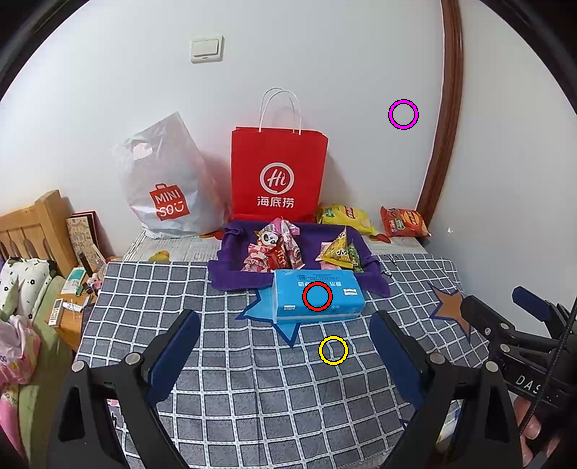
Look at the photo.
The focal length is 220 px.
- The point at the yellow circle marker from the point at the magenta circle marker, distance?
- 712 millimeters
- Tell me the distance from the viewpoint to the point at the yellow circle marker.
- 334 millimeters
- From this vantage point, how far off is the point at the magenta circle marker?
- 544 millimeters
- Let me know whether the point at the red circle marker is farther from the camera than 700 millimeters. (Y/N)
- N
